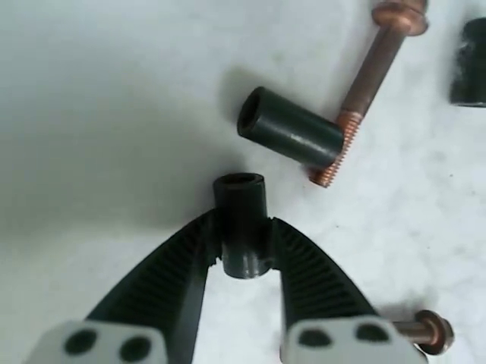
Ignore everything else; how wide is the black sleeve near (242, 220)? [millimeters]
18mm.

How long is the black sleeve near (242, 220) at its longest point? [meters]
0.040m.

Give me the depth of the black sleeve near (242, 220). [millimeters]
121mm.

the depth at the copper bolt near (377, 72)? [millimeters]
137mm.

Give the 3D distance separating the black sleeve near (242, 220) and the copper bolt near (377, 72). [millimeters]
80mm.

